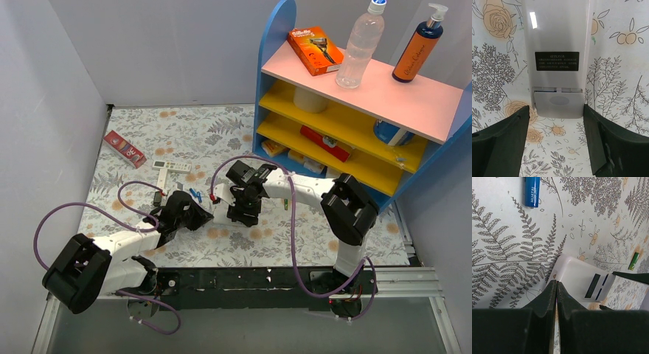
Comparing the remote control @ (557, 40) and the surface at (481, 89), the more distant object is the surface at (481, 89).
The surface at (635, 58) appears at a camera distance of 14 cm.
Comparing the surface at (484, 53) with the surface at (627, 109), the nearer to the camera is the surface at (484, 53).
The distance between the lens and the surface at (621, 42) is 13 cm.
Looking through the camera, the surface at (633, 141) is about 6 cm away.
